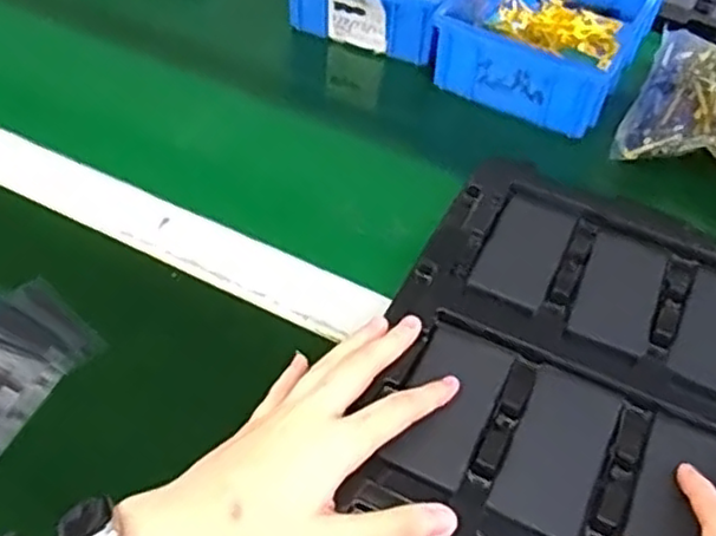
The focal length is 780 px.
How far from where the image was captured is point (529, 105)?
578 mm

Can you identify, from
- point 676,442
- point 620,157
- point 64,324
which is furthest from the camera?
point 620,157

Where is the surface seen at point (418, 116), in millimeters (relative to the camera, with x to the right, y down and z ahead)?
(52, -128, 660)

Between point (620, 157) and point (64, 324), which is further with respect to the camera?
point (620, 157)

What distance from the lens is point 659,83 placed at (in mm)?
596

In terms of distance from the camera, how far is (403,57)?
2.088 feet

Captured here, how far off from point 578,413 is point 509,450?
0.142 feet

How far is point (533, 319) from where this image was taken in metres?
0.435

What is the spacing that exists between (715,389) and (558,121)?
0.242 metres

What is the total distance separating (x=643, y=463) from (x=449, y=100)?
36.1cm

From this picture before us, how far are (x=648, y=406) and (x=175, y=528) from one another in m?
0.244

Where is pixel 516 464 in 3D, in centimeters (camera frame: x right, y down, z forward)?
(7.8, 9.6, 38.1)

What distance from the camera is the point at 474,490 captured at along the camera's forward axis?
14.65 inches

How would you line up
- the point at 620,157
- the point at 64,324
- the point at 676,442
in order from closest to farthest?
the point at 676,442 < the point at 64,324 < the point at 620,157

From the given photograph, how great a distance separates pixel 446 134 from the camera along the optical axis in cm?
65.6

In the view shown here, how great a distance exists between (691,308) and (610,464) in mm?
121

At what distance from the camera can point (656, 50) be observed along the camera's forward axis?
0.633 metres

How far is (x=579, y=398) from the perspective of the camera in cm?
40.4

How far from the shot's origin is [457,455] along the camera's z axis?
38.1cm

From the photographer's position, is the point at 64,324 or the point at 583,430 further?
the point at 64,324

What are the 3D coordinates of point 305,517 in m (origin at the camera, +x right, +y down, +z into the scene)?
(-0.022, 0.106, 0.329)
